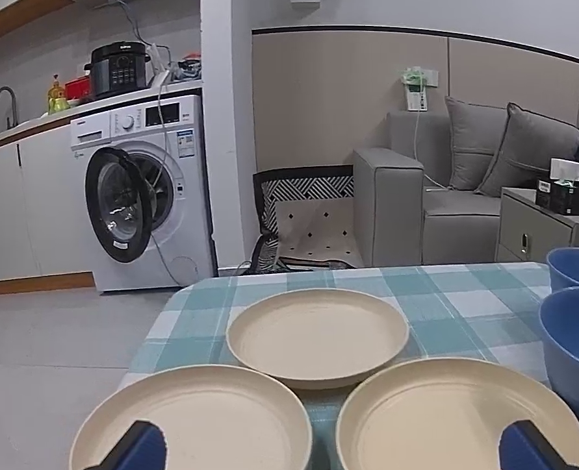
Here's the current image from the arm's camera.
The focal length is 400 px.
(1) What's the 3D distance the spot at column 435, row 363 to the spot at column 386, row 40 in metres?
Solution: 2.02 metres
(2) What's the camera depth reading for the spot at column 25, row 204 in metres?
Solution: 1.79 metres
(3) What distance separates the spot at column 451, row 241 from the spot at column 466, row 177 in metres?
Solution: 0.55 metres
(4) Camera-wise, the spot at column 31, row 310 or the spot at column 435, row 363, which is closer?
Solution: the spot at column 435, row 363
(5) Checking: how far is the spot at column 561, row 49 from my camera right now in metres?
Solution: 1.83 metres
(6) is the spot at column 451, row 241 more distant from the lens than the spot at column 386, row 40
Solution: no
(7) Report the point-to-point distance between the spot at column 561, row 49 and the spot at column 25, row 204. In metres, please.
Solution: 3.16 metres
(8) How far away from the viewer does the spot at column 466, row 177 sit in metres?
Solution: 1.78 metres
